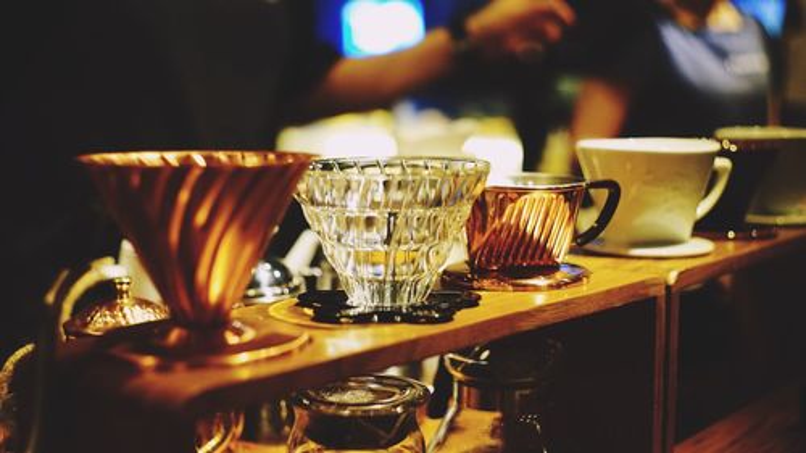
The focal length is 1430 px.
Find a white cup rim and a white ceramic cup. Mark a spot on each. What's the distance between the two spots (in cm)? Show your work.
White cup rim: at (650, 145), depth ~ 113.0 cm
White ceramic cup: at (655, 186), depth ~ 107.2 cm
Offset across the image ~ 3.4 cm
Depth offset = 113.0 - 107.2 = 5.8 cm
Distance = sqrt(offset across the image**2 + depth offset**2) = sqrt(3.4**2 + 5.8**2) = 6.7 cm
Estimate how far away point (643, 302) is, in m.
1.023
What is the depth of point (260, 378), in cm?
79.2
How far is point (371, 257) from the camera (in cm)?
90.7
